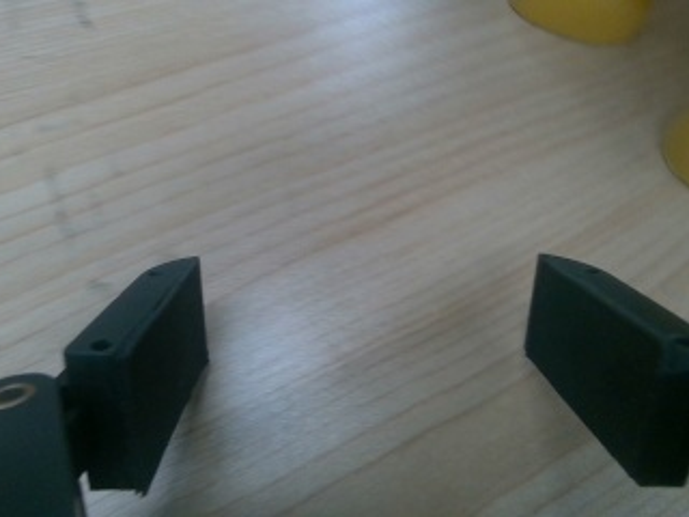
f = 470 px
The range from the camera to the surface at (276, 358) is 10 centimetres.
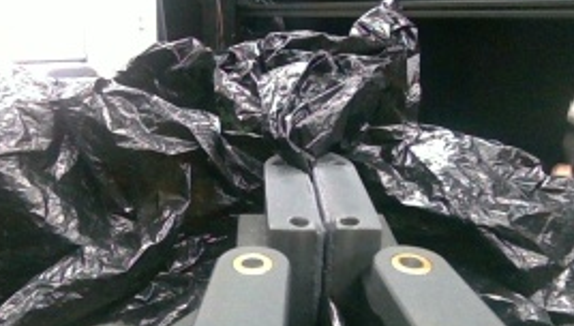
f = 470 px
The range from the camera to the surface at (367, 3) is 122 centimetres.
